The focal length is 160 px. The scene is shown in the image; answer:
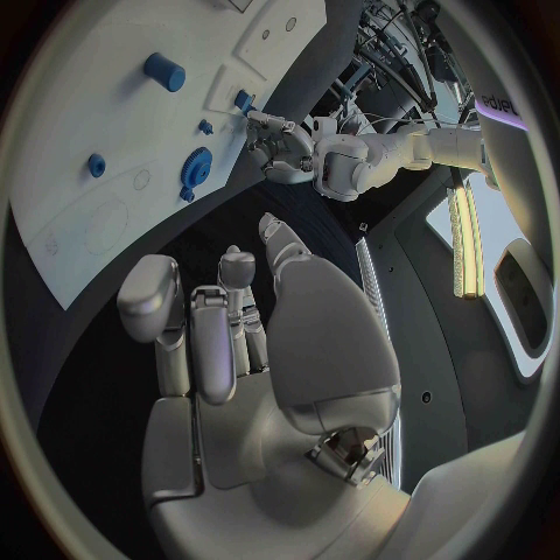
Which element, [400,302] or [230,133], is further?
[400,302]

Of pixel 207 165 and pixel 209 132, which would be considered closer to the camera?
pixel 209 132

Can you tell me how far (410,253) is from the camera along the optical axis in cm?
166.2

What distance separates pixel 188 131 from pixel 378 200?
135.86 inches

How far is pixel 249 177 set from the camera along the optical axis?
20.83 inches

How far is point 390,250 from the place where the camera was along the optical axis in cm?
205.7

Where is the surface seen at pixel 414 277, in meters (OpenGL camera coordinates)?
(1.654, 0.028, -1.442)

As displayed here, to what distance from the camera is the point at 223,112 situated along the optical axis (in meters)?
0.18

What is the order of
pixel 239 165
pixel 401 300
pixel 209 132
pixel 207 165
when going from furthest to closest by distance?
1. pixel 401 300
2. pixel 239 165
3. pixel 207 165
4. pixel 209 132

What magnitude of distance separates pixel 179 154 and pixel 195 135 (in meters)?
0.03

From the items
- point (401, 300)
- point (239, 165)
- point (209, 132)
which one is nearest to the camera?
point (209, 132)

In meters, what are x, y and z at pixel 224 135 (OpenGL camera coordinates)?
(-0.090, 0.204, -0.225)

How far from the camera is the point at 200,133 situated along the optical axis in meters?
0.17

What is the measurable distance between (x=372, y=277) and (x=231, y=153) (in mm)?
2419

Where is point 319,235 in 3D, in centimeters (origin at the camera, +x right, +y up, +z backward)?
(56.7, 47.1, -198.1)

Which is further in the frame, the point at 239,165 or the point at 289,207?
the point at 289,207

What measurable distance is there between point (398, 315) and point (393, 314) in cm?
6.9

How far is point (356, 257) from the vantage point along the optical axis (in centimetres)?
282.0

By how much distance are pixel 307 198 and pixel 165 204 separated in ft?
7.87

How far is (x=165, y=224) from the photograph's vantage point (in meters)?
0.25

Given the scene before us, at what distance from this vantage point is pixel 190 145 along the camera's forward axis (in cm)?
17.2

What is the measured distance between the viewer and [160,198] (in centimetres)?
18.6

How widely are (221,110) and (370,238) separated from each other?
3.24 metres
